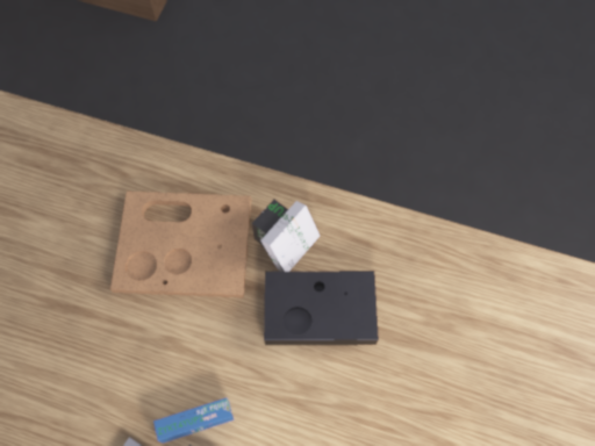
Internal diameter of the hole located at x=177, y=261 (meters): 0.04
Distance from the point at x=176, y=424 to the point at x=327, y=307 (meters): 0.26
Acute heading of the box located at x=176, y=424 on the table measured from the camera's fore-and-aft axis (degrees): 72
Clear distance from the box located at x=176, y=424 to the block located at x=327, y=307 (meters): 0.09
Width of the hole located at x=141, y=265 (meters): 0.05
